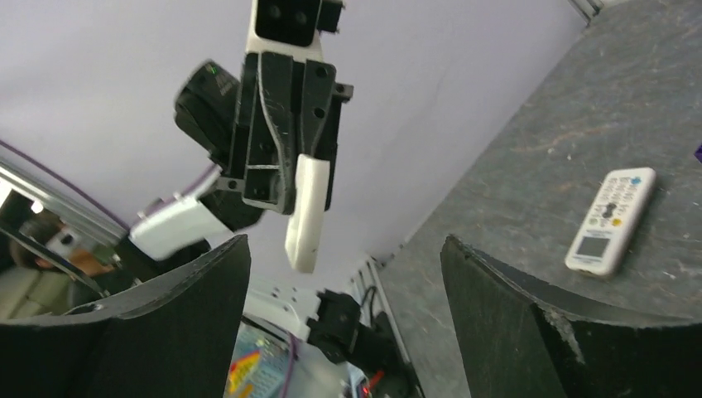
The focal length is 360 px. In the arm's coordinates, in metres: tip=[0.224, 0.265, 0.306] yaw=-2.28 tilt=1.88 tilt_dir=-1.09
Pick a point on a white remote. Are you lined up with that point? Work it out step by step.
White remote: pixel (600, 244)
Spot straight below the gripper: below the picture
Error right in the picture ~ 0.085 m
Error up in the picture ~ 0.189 m
Picture right, in the arm's axes = (cos(yaw), sin(yaw)) = (cos(-2.28), sin(-2.28)) = (-0.651, -0.759)
Picture up, in the arm's axes = (-sin(yaw), cos(yaw)) = (0.759, -0.651)
Move = error right * picture right + error up * picture up = 0.085 * (-0.651, -0.759) + 0.189 * (0.759, -0.651) = (0.088, -0.188) m
New position = tip + move = (0.224, 0.265) + (0.088, -0.188) = (0.312, 0.077) m
Distance to move = sqrt(0.088**2 + (-0.188)**2) = 0.208 m
Lined up (within 0.02 m)? 0.208 >= 0.02, so no
